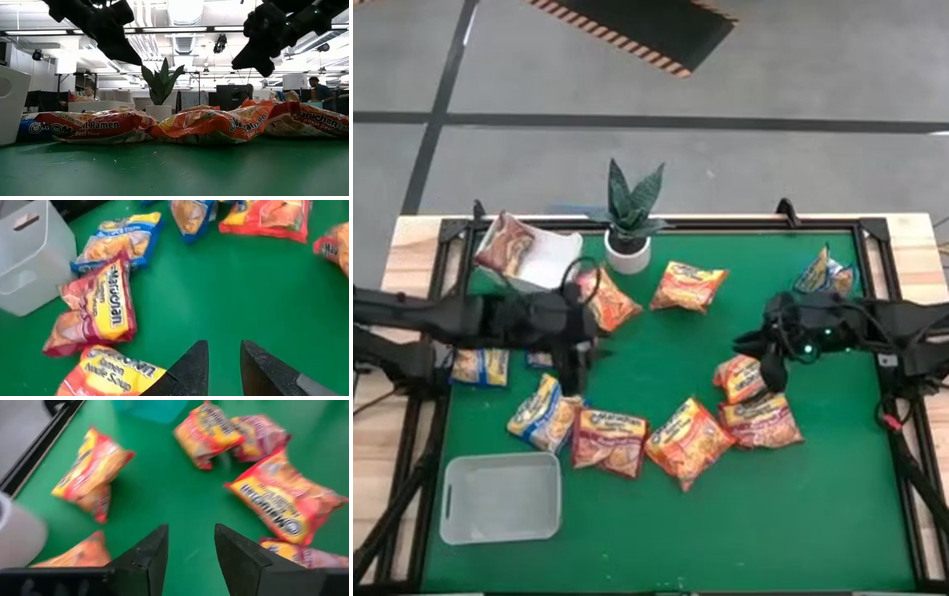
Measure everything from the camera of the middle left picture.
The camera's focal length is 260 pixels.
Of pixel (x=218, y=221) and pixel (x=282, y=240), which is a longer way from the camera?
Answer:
Pixel (x=218, y=221).
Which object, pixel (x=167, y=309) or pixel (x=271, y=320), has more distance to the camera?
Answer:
Pixel (x=167, y=309).
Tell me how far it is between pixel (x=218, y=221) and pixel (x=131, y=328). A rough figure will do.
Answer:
Approximately 207 mm.
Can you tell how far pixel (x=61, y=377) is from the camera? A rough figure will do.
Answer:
Approximately 341 mm.
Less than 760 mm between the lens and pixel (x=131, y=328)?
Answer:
Yep.
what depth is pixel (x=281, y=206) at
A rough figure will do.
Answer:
Approximately 315 mm.
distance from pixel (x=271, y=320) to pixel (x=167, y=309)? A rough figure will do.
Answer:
Approximately 130 mm.
